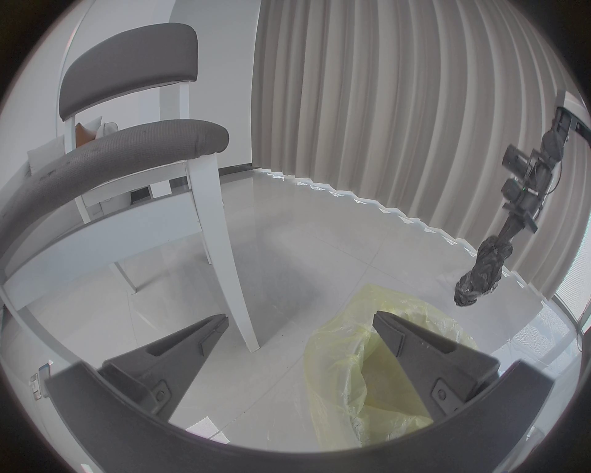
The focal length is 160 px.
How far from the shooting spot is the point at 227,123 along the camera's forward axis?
1467mm

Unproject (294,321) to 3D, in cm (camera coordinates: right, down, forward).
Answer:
(-0.3, 24.1, 42.6)

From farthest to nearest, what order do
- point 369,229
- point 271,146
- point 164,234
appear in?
1. point 271,146
2. point 369,229
3. point 164,234

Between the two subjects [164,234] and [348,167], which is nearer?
[164,234]

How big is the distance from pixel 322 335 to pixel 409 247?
825 millimetres

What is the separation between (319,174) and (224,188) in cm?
88.9

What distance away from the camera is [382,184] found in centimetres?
113.7

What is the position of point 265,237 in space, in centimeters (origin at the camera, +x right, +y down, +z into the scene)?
(-14.5, 0.0, 75.8)

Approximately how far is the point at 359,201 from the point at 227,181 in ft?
4.334

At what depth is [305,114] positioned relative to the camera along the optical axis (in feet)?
4.084

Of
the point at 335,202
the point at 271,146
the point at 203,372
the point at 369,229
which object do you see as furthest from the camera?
the point at 271,146

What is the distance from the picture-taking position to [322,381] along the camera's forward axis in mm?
147

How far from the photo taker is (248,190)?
4.323ft

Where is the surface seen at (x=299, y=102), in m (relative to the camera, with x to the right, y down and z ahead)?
(0.041, -1.295, 1.239)

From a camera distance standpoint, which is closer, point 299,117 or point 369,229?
point 369,229

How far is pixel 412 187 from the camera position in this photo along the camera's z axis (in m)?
0.967

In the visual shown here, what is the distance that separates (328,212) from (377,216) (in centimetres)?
36.6

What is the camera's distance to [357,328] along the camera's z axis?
7.15 inches

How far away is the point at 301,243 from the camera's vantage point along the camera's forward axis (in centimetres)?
73.9

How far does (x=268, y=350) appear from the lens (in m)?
0.350

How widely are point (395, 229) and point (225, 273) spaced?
1.029 metres

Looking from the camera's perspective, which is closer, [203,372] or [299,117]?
[203,372]

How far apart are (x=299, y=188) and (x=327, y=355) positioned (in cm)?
140.8
